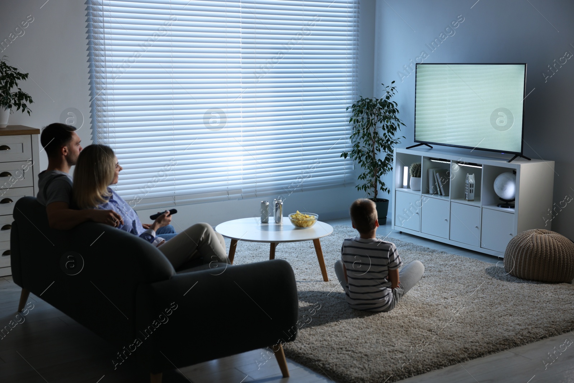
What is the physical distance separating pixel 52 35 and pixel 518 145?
3762mm

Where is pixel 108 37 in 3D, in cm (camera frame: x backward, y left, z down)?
(-473, 149, -128)

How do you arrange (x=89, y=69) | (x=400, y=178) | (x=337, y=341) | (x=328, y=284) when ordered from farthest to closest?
(x=400, y=178) → (x=89, y=69) → (x=328, y=284) → (x=337, y=341)

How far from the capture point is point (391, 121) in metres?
6.02

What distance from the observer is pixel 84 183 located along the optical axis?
2668 mm

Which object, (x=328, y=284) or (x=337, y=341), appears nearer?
(x=337, y=341)

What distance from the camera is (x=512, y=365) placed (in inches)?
105

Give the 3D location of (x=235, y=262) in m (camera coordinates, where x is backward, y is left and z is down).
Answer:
(-4.46, 0.40, 0.56)

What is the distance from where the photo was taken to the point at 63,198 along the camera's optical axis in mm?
2691

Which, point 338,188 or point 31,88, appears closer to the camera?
point 31,88

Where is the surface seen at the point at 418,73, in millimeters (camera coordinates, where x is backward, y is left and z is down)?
(-5344, -1237, -1114)

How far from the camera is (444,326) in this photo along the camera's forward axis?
311 centimetres

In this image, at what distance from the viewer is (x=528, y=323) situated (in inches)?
124

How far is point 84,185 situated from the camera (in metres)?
2.67

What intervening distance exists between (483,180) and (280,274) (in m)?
2.72

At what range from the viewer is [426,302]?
3.50 m

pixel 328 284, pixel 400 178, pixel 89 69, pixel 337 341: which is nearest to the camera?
pixel 337 341

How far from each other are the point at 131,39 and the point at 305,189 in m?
2.29

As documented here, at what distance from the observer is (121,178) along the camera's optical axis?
16.3 feet

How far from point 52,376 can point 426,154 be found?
364 centimetres

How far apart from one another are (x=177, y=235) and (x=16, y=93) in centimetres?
203

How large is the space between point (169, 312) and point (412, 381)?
1123 millimetres

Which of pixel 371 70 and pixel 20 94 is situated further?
pixel 371 70
